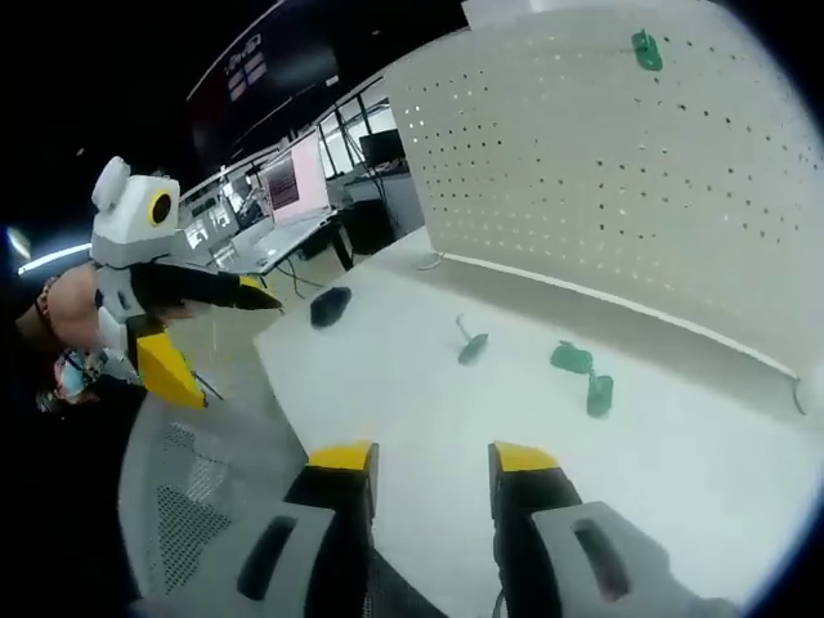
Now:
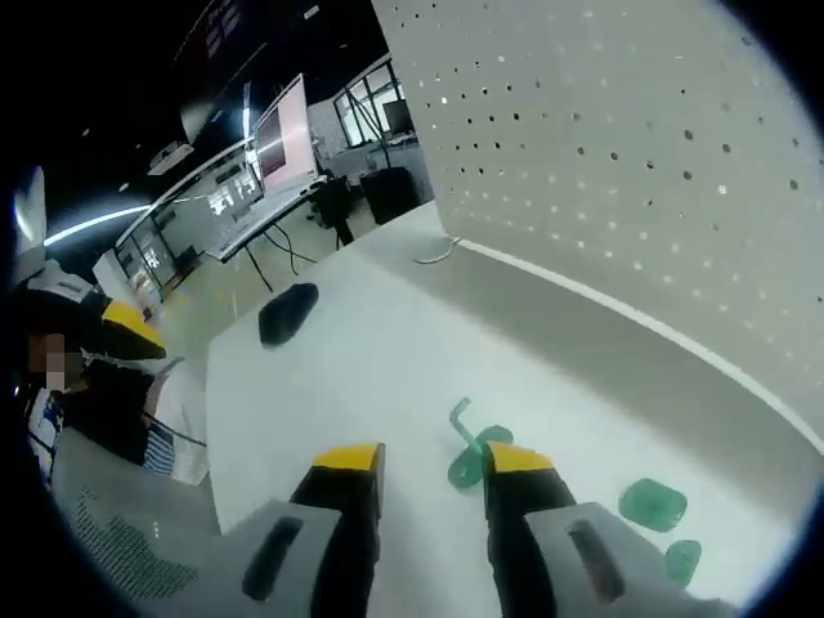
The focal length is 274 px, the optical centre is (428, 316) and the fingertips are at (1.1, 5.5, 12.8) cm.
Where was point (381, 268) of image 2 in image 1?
[395, 274]
